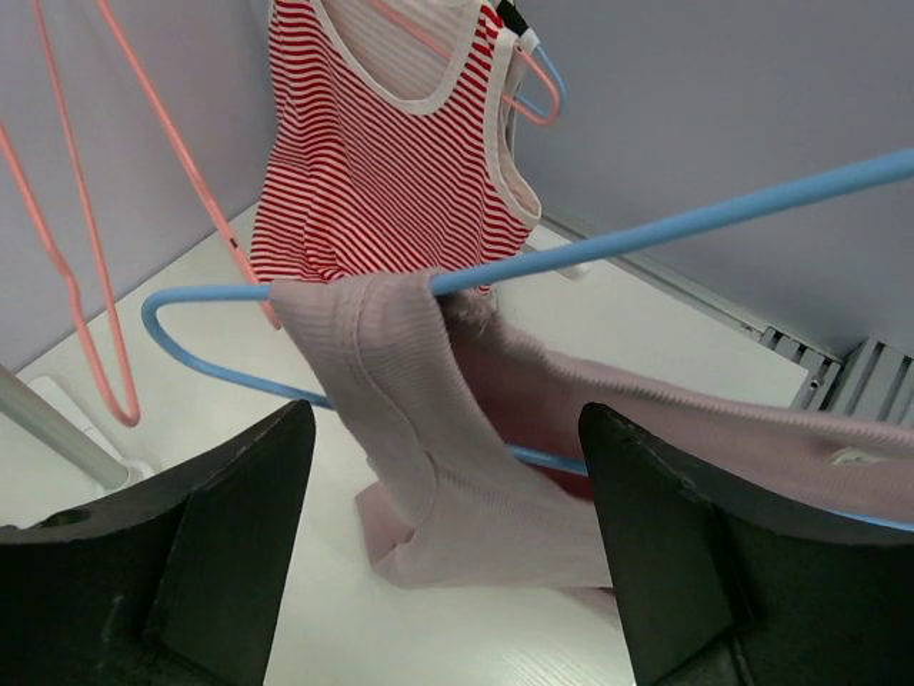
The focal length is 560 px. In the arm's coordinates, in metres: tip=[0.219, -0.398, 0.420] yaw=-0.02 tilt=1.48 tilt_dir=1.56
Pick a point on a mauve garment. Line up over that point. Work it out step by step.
Mauve garment: at (433, 382)
Where the gripper would land: (452, 420)
Error right in the image: about -0.005 m
Error up in the image: about 0.003 m
Image right, in the arm's axes = (cos(yaw), sin(yaw)) = (cos(-0.02), sin(-0.02)) = (1.000, -0.020)
Image up, in the arm's axes = (-sin(yaw), cos(yaw)) = (0.020, 1.000)
Move = error right * image right + error up * image up = -0.005 * (1.000, -0.020) + 0.003 * (0.020, 1.000) = (-0.005, 0.003) m
New position = tip + move = (0.219, -0.398) + (-0.005, 0.003) = (0.214, -0.395) m
Length of the move = sqrt((-0.005)^2 + 0.003^2) = 0.006 m
Already lined up (within 0.02 m)? 0.006 < 0.02, so yes
